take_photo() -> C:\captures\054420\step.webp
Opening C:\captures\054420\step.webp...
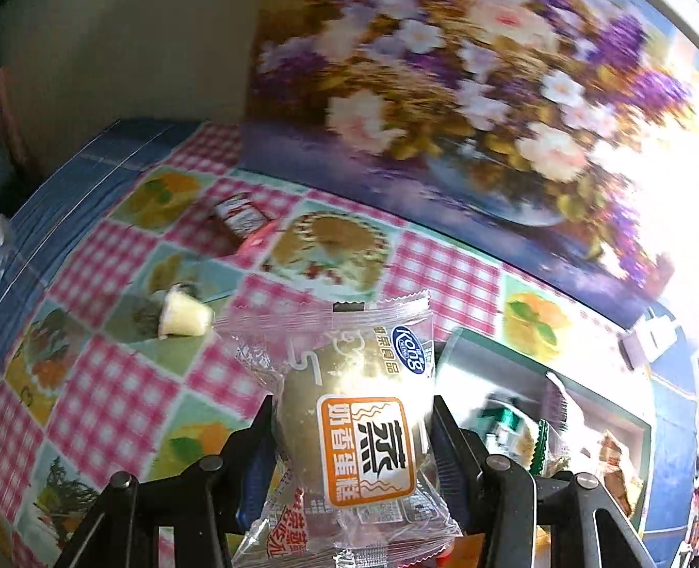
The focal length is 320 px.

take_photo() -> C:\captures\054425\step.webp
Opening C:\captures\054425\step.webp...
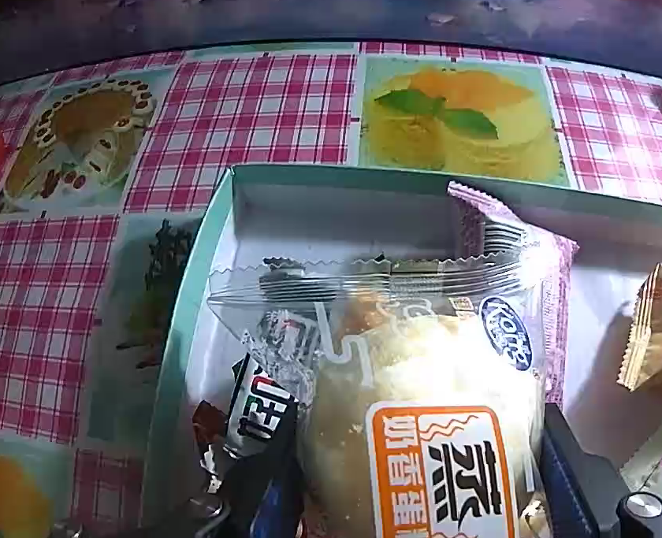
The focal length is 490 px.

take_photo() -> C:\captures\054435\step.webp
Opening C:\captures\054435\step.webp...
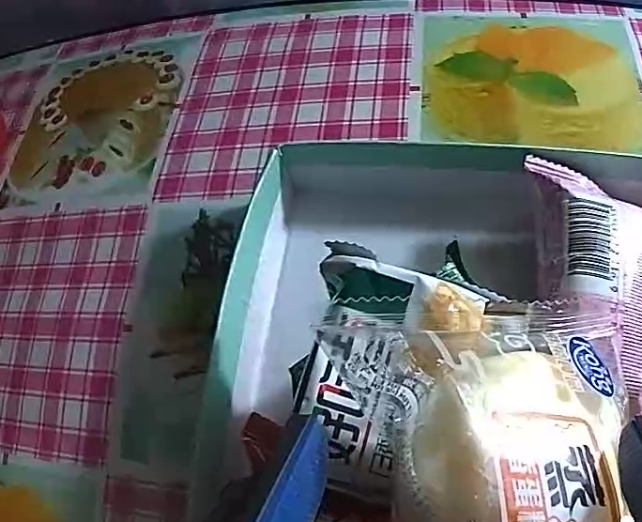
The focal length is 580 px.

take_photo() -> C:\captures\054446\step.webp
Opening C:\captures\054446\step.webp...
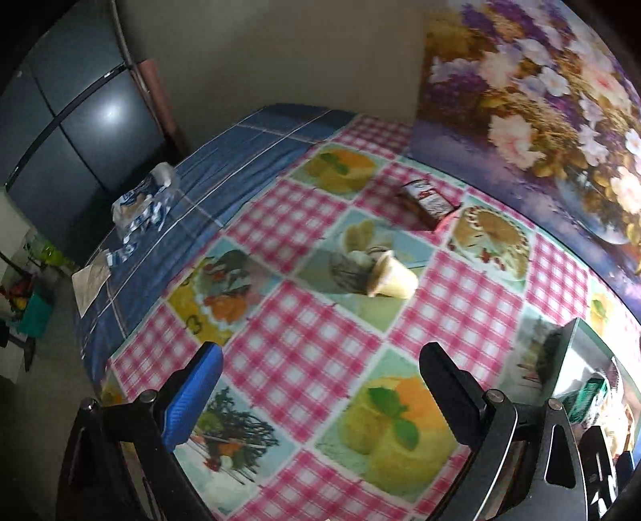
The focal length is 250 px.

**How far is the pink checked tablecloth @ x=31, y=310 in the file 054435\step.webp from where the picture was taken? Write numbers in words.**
Twenty-six centimetres

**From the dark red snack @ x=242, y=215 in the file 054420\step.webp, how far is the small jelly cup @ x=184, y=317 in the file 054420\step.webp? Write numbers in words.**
Twelve centimetres

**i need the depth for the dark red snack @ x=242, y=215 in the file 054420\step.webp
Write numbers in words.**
Thirty-one centimetres

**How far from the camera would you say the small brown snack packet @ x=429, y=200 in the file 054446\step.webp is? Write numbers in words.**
Twenty-six centimetres

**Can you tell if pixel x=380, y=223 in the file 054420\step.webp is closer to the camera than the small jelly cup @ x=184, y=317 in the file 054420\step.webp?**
No

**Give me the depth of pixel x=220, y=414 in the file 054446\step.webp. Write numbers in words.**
Twenty centimetres

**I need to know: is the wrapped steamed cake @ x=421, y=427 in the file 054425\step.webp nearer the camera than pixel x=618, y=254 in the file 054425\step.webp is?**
Yes

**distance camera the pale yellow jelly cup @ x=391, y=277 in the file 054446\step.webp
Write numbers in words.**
Twenty centimetres

